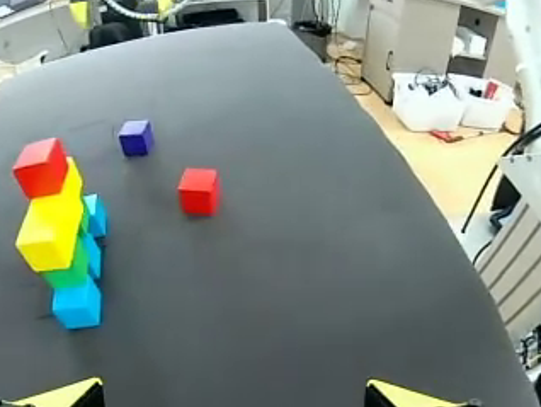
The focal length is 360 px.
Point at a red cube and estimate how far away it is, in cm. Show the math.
Position in the image: (199, 188)
Opposite edges: (199, 169), (199, 215)
Apparent span = 215 - 169 = 46 px
True span ≈ 4.3 cm
Depth = focal length × true span / apparent span = 360 × 4.3 / 46 = 33.7 cm
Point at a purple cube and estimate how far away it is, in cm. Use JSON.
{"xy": [135, 135], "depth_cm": 38.0}
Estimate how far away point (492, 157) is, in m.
1.611
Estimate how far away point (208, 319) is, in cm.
27.2
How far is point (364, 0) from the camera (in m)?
1.763
